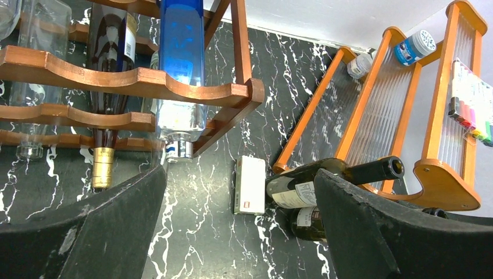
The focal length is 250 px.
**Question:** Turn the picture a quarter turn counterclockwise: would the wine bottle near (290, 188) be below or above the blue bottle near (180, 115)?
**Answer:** above

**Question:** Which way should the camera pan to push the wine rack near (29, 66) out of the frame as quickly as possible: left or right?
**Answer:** right

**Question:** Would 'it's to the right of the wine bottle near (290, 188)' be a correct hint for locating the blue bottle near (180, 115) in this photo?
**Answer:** no

